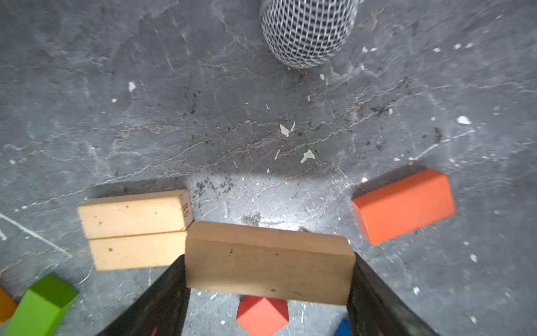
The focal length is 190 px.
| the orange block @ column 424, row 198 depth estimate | 13 cm. |
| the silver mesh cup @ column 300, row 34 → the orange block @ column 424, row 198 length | 13 cm. |
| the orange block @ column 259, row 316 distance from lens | 15 cm. |
